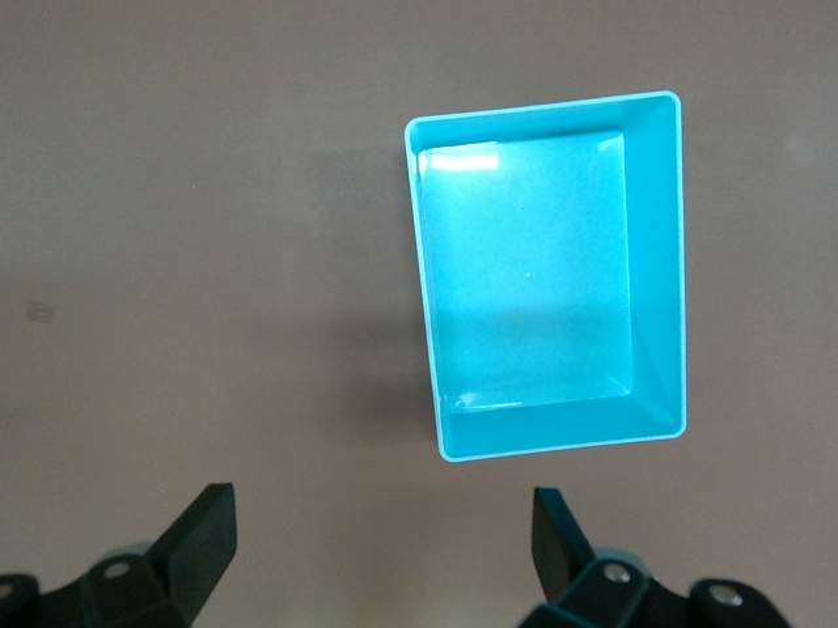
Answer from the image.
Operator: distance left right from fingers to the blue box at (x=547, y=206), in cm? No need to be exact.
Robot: 15 cm to the right, roughly.
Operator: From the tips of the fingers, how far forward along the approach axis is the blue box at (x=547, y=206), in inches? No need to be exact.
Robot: Estimated 16 in.
